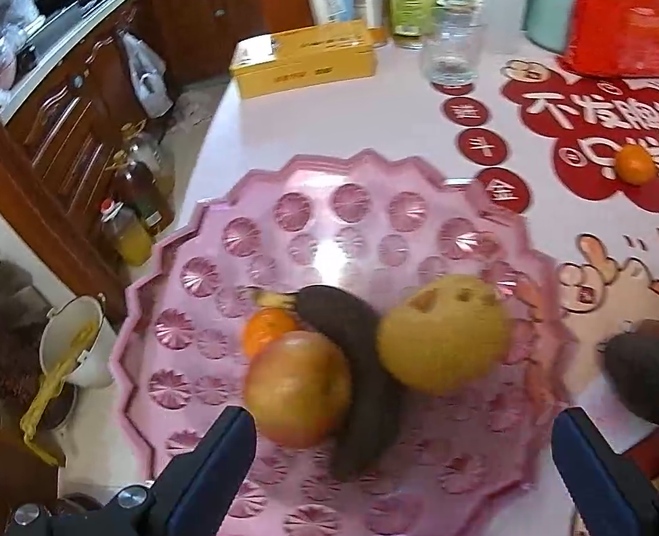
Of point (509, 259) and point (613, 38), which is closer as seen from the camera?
point (509, 259)

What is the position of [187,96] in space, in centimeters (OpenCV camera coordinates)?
(-78.0, -91.1, 200.5)

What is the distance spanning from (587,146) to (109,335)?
48.40 inches

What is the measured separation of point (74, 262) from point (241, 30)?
1.413 meters

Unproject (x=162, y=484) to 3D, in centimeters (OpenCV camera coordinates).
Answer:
(-3.8, 4.5, 7.6)

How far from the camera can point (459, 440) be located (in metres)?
0.207

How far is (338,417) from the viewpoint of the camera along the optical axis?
21.6cm

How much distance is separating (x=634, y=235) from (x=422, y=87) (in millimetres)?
301

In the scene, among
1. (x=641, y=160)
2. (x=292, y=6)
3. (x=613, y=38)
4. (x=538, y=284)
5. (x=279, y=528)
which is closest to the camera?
(x=279, y=528)

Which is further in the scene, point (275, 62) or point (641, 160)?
point (275, 62)

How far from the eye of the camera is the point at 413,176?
0.286 meters

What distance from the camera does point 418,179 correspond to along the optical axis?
0.284 meters

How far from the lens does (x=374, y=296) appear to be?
299mm

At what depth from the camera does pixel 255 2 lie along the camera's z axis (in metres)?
1.694

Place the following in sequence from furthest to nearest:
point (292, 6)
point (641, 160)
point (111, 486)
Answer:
1. point (111, 486)
2. point (292, 6)
3. point (641, 160)

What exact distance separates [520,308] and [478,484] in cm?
10.6

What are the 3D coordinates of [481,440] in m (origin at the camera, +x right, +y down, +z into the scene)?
(0.078, 0.091, 0.196)

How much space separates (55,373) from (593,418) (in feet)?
4.025

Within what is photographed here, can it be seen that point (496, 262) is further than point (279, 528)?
Yes

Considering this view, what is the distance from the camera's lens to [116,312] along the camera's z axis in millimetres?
1204

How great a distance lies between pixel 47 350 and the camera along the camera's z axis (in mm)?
1025

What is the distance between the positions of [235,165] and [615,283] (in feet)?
1.247

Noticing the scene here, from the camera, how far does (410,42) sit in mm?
531
